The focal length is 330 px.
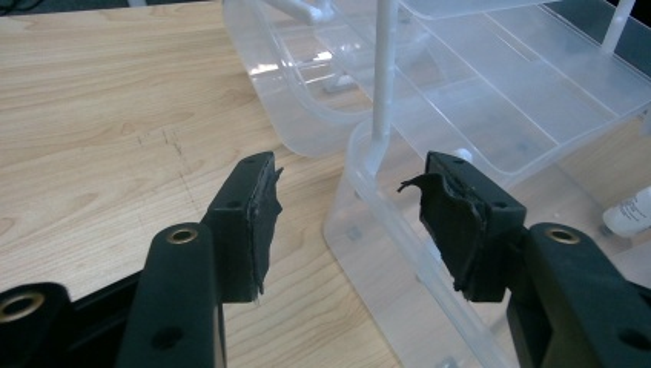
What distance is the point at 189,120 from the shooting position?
313 millimetres

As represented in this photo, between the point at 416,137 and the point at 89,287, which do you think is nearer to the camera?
the point at 416,137

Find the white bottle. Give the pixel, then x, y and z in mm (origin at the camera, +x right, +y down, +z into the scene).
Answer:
[630,213], at (288, 28, 312)

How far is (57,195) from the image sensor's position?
0.814 ft

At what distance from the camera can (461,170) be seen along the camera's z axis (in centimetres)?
9.8

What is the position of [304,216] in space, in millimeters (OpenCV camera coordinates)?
(-17, 28, 282)

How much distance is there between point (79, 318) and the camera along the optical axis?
6.2cm

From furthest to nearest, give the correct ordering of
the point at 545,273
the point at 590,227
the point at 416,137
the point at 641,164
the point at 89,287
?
the point at 641,164 → the point at 590,227 → the point at 89,287 → the point at 416,137 → the point at 545,273

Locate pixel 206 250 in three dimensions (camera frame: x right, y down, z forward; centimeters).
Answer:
(-2.4, 1.4, 6.8)

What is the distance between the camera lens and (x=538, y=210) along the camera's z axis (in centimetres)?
34.4

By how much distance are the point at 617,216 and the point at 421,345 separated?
0.845 ft

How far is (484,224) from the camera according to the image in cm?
8.0

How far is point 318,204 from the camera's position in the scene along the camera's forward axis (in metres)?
0.292

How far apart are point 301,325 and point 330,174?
137mm

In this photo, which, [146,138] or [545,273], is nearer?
[545,273]

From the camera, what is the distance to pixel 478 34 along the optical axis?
0.873ft

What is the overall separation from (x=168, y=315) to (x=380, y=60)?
0.149 m

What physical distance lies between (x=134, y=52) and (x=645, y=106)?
0.466m
